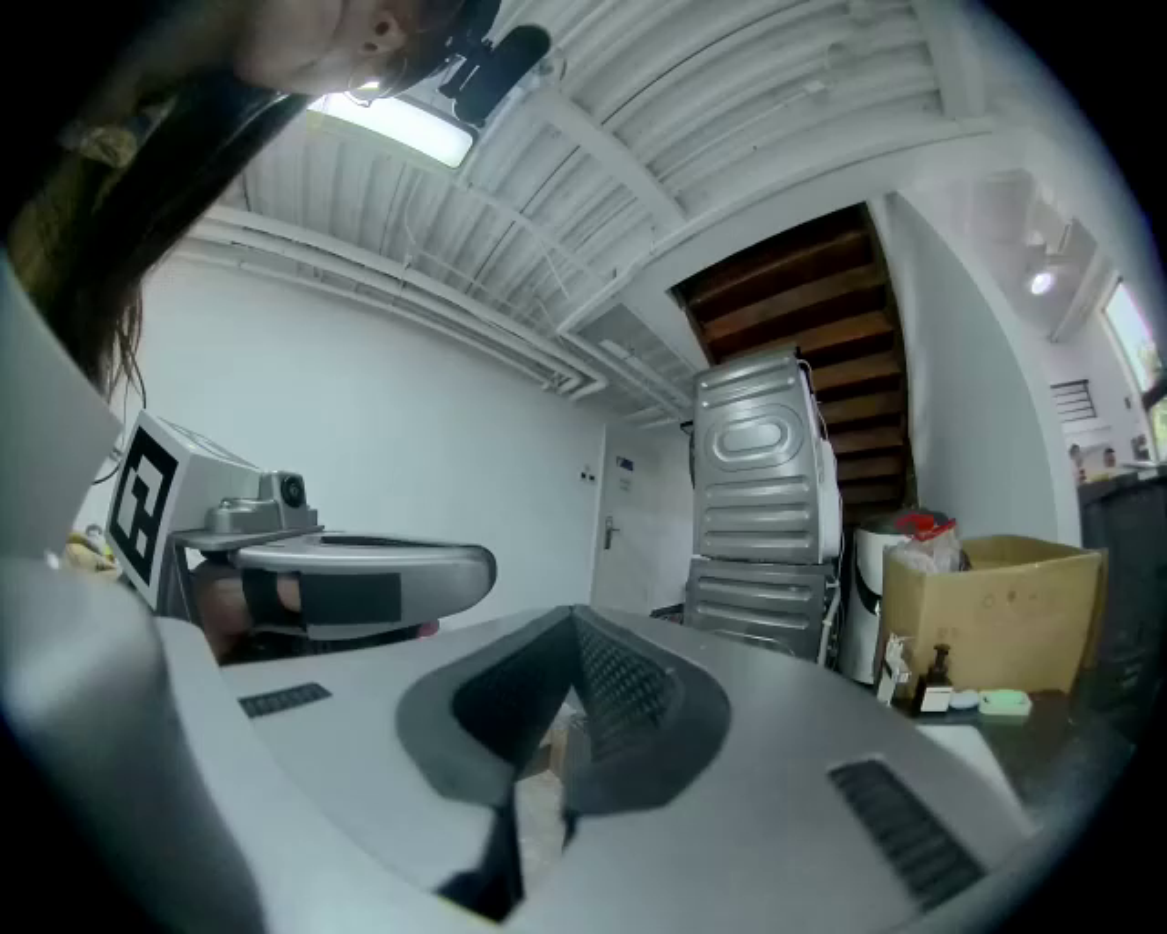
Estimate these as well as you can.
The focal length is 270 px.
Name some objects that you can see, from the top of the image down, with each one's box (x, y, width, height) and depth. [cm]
1. gray metal washing machine: [693, 345, 148, 221], 86.0 cm
2. white door: [591, 425, 69, 190], 280.4 cm
3. gray metal washing machine: [684, 558, 151, 101], 72.8 cm

